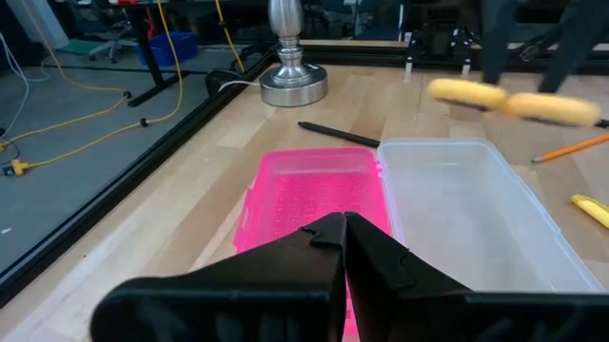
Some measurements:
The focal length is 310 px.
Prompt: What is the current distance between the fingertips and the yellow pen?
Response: 0.338 m.

